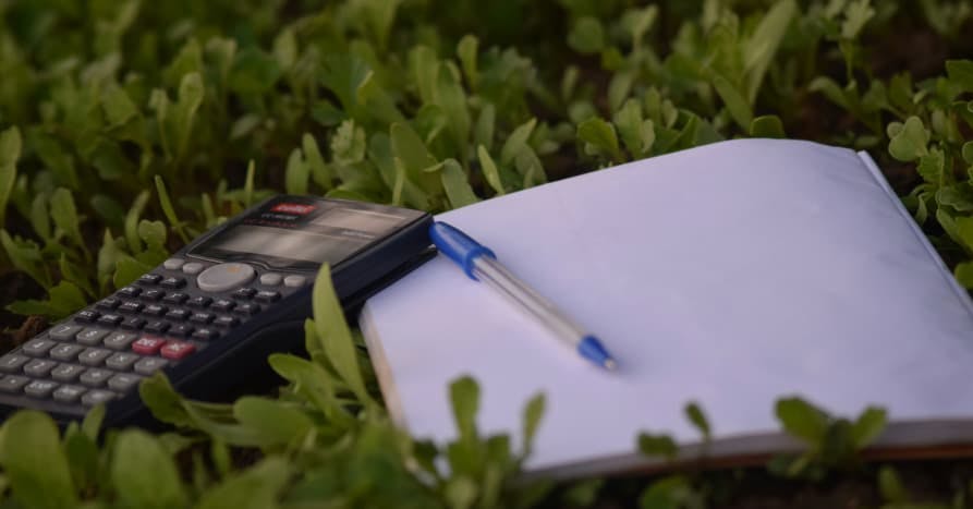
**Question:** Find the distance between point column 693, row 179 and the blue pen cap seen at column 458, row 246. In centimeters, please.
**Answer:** 10.6

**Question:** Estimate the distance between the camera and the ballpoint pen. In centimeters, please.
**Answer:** 69.3

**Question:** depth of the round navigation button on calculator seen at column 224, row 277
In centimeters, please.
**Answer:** 74.0

